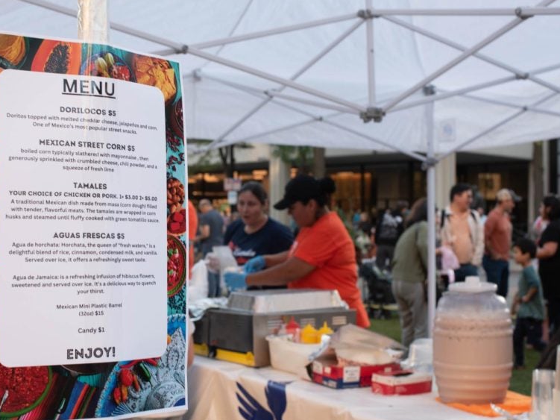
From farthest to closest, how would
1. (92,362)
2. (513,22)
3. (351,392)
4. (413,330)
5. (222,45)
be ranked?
(413,330) → (222,45) → (513,22) → (351,392) → (92,362)

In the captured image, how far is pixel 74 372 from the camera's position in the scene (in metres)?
1.46

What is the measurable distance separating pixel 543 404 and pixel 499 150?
2269cm

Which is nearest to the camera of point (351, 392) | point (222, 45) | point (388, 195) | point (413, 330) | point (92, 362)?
point (92, 362)

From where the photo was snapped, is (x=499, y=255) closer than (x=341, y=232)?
No

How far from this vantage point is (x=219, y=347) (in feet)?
13.4

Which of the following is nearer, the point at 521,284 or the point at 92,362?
the point at 92,362

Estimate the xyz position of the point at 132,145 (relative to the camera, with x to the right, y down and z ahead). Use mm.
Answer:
(-317, -138, 1540)

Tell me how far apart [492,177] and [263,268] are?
2408 cm

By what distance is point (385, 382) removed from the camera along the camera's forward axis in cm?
320

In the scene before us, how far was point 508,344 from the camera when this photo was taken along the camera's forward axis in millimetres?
2932

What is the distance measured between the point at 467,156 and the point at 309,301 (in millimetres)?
23373

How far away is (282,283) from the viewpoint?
4.56 metres

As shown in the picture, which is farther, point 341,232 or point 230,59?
point 230,59

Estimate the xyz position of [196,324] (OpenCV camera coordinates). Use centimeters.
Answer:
(-50, 68, 427)

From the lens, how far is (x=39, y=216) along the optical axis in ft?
4.65

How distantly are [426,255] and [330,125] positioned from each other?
1662 mm

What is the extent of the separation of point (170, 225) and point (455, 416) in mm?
1684

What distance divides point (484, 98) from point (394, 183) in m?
21.1

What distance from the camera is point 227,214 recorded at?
23.2 meters

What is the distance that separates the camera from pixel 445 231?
28.1ft

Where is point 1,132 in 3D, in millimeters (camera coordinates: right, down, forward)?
(-547, -153, 1389)

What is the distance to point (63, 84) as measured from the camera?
4.78ft
